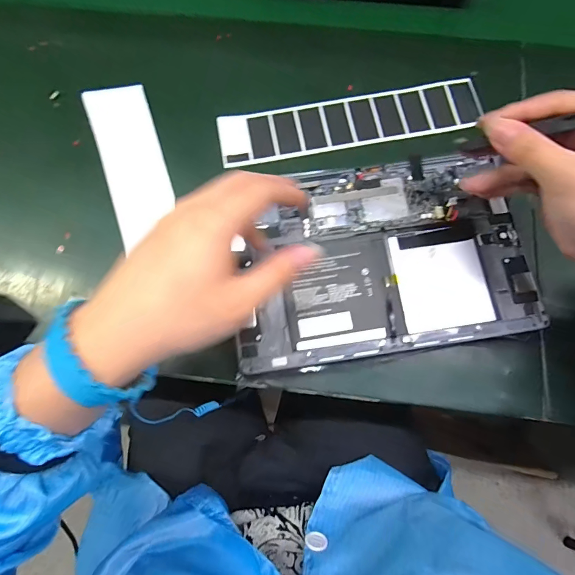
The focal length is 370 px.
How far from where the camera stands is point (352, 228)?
0.327m

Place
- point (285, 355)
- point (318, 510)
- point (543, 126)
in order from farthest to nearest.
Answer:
1. point (318, 510)
2. point (285, 355)
3. point (543, 126)

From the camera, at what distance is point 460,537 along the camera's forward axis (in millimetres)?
268

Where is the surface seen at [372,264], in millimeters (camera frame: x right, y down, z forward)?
(73, -20, 318)

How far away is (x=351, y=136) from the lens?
1.235 feet

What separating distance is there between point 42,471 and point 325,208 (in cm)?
27.8

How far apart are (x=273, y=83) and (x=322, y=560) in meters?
0.496

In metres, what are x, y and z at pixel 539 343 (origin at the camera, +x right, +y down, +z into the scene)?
(0.222, 0.049, 0.325)

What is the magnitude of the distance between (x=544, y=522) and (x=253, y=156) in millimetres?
1201

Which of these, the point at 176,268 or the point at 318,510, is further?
the point at 318,510

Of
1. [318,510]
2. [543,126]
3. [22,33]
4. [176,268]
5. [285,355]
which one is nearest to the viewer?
[176,268]

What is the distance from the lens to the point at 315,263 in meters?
0.317

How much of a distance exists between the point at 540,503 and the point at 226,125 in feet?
3.919

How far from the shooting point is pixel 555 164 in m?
0.224

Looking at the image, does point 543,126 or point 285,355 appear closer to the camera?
point 543,126

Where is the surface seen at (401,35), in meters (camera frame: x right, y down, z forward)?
(0.134, -0.297, 0.435)

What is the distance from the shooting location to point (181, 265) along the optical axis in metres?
0.193

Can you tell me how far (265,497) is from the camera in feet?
1.357

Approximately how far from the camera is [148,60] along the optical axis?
417 mm

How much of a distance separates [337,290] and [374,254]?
0.047 meters

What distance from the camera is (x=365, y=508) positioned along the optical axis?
1.166ft

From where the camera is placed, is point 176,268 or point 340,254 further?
point 340,254

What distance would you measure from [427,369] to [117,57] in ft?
1.506
